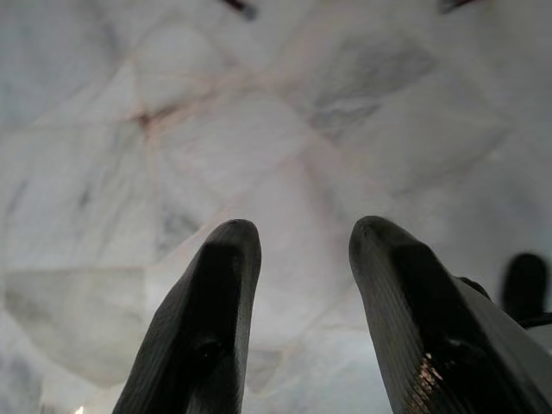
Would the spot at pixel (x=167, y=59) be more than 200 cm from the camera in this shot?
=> no
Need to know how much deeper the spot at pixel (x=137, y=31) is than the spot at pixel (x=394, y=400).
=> roughly 71.7 cm
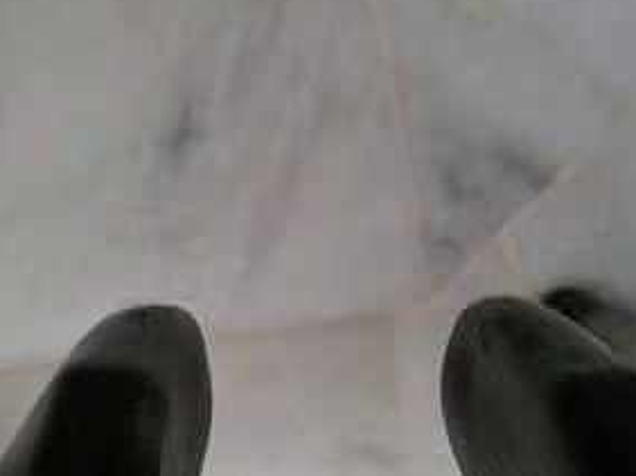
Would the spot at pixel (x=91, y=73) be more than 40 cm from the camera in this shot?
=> yes
